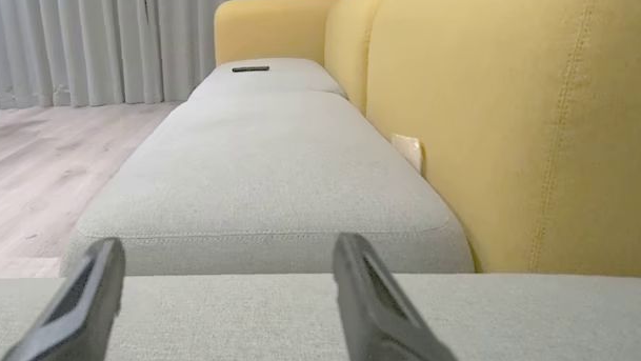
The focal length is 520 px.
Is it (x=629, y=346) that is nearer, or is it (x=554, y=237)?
(x=629, y=346)

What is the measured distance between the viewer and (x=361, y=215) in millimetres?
709

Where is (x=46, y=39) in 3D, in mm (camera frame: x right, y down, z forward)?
(-1992, -1048, 3568)

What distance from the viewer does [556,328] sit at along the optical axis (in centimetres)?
40.8

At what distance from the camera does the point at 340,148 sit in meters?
0.963

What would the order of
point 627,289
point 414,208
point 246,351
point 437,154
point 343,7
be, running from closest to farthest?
point 246,351 → point 627,289 → point 414,208 → point 437,154 → point 343,7

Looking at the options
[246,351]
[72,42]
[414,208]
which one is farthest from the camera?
[72,42]

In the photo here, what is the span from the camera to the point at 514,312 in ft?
1.410

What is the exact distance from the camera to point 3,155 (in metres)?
2.351

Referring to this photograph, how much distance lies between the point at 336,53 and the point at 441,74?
1.389m

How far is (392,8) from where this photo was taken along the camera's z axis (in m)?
1.384

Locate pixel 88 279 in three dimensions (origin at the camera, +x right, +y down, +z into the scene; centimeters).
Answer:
(-4.3, 1.8, 9.0)

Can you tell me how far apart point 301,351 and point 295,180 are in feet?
1.450

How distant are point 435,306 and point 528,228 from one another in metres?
0.276

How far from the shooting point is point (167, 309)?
404 mm

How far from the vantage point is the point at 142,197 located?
0.731 metres

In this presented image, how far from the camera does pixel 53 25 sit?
11.637ft

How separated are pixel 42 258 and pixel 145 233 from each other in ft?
2.724

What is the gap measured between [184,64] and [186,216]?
3.289 m

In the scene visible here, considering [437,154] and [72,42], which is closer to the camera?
[437,154]

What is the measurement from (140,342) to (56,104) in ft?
12.823

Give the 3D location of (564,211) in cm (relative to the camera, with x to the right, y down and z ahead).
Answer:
(26.9, 3.6, 63.6)

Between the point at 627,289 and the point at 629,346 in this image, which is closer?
the point at 629,346
